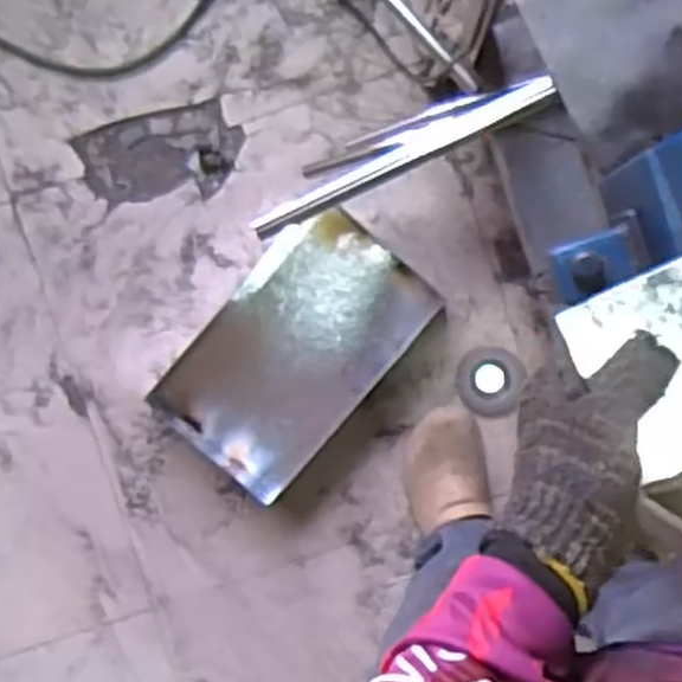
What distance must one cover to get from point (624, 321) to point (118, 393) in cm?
93.6

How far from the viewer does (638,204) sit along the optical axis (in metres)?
0.599

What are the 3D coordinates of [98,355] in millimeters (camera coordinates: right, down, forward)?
(-337, 22, 1295)

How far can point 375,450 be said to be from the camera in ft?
4.201

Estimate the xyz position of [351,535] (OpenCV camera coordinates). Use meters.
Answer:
(0.015, 0.279, 1.303)

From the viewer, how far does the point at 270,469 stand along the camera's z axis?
127.2 centimetres

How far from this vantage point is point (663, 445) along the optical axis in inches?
18.76

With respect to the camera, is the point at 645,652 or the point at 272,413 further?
the point at 272,413

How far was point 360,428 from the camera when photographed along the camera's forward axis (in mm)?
1278

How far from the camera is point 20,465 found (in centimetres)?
130.2

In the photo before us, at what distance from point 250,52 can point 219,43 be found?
4.2 cm

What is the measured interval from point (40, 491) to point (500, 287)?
70.6 centimetres

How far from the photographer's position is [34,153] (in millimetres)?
1274

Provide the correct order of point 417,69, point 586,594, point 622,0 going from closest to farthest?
point 586,594
point 622,0
point 417,69

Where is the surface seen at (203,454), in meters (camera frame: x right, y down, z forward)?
(-0.184, 0.153, 1.234)

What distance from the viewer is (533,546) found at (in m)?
0.426

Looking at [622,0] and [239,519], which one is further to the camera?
[239,519]

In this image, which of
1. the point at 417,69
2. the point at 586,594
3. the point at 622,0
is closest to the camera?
the point at 586,594

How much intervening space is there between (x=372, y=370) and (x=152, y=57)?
20.33 inches

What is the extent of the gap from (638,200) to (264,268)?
72.6cm

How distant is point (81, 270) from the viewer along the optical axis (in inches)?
50.06

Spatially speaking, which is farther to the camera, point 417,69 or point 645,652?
point 417,69

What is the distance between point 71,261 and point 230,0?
414 millimetres
